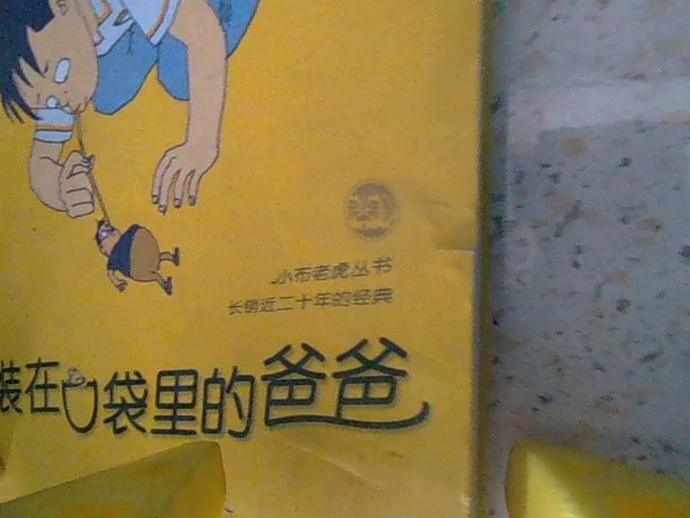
[INFO] 3D distance between the spot at pixel (636, 304) and the spot at pixel (652, 471): 30 mm
[INFO] estimated 3D distance, the spot at pixel (262, 225) to the spot at pixel (682, 397): 84 mm
[INFO] the spot at pixel (49, 304) z-depth: 133 mm
[INFO] the spot at pixel (652, 471) camera depth: 89 mm
[INFO] Distance (the spot at pixel (49, 304), the spot at pixel (447, 458)): 106 mm
[INFO] camera-to-spot at pixel (469, 84) distance: 89 mm
[INFO] farther of the spot at pixel (262, 225) and the spot at pixel (682, 397): the spot at pixel (262, 225)
